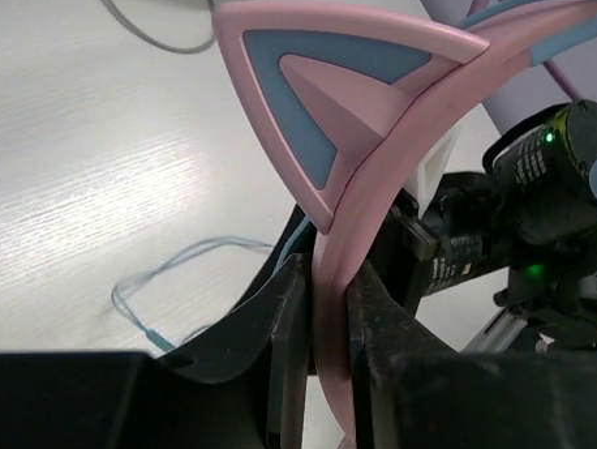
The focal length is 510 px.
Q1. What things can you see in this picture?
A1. Pink cat-ear headband, black gripper fingers, black machinery, cables, pale tabletop

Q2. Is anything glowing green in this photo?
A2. Yes, small green lights

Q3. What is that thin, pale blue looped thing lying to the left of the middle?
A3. A cable

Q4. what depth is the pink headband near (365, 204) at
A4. It's about 0.117 m away.

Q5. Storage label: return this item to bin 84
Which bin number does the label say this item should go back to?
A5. Bin 84

